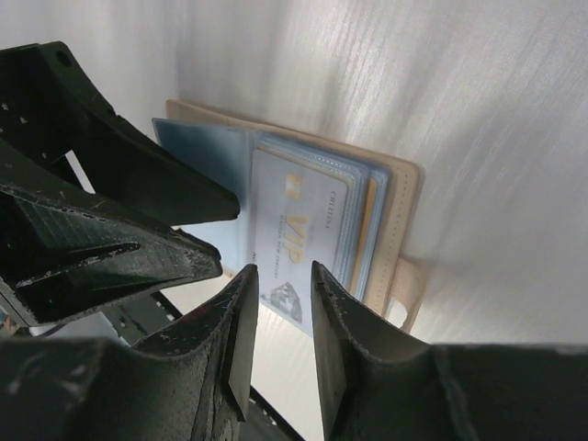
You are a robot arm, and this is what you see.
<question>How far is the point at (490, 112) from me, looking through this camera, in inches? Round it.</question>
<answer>5 inches.</answer>
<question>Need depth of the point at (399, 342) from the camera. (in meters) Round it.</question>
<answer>0.07 meters.</answer>
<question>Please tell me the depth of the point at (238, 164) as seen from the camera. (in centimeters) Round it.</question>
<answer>19 centimeters.</answer>
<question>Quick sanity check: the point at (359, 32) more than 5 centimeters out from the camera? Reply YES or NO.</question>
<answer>YES.</answer>
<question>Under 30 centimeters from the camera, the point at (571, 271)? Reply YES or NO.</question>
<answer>YES.</answer>
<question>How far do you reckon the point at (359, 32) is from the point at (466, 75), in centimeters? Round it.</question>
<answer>4 centimeters.</answer>
